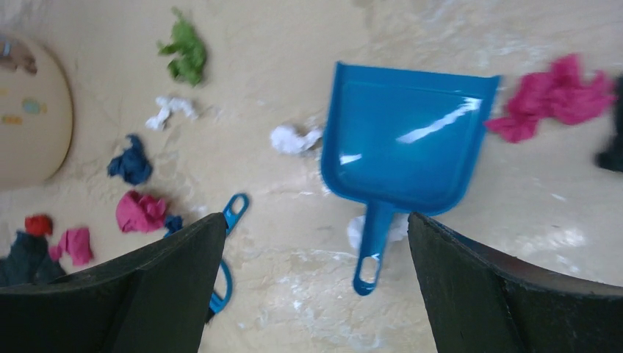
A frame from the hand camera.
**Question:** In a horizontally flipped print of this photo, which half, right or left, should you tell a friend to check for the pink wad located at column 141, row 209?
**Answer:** right

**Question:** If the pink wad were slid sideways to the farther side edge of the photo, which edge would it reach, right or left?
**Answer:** right

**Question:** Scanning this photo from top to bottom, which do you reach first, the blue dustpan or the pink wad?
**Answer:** the blue dustpan

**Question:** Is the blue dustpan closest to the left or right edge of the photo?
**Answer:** right

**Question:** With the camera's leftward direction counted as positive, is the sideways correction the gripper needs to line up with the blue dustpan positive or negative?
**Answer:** negative

